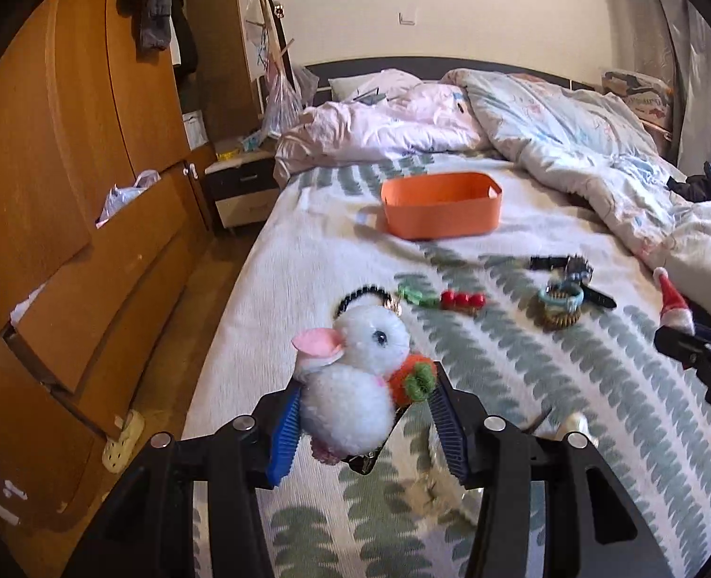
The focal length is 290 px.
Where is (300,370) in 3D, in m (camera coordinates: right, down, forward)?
(-0.019, 0.028, 0.095)

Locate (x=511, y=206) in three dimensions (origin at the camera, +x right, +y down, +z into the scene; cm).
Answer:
(31.2, -16.7, 50.8)

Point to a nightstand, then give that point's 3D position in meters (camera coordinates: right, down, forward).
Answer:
(240, 190), at (-0.605, -0.516, 1.380)

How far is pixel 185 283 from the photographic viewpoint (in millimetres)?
1052

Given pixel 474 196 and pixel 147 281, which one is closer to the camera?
pixel 474 196

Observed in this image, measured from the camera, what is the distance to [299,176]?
87.1 cm

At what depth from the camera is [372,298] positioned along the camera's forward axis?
0.353m

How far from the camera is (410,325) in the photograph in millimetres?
316

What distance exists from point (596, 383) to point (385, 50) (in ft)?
5.704

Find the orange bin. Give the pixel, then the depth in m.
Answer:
[440, 209], 0.408 m

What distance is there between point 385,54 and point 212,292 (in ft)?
5.004

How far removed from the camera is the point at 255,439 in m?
0.070

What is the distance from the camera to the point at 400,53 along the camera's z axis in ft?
3.982

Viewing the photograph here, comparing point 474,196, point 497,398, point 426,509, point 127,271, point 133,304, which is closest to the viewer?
point 426,509

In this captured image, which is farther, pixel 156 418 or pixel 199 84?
pixel 199 84

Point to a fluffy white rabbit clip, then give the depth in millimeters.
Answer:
(353,379), 92 millimeters

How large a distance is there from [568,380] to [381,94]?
1.194 metres

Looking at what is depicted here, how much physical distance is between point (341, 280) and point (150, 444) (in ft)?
1.088

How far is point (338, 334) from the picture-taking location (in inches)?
3.94

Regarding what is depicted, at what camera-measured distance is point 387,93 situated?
1016 millimetres
